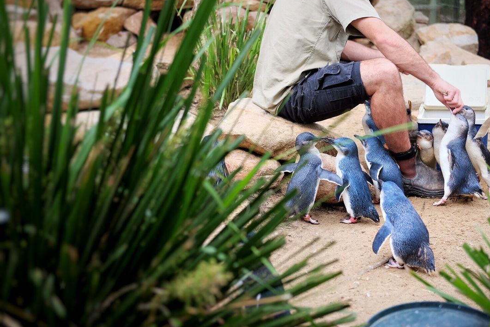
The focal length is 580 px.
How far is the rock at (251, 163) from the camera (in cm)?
345.5
